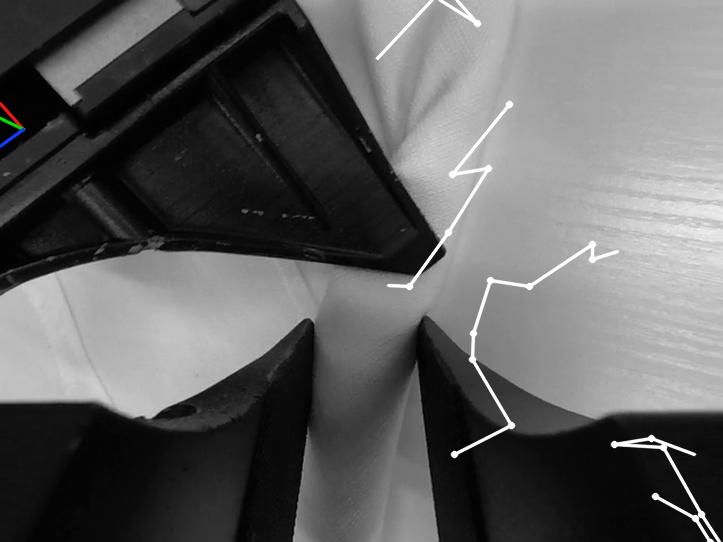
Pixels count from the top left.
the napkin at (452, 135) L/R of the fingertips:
right
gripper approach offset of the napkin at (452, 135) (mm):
39
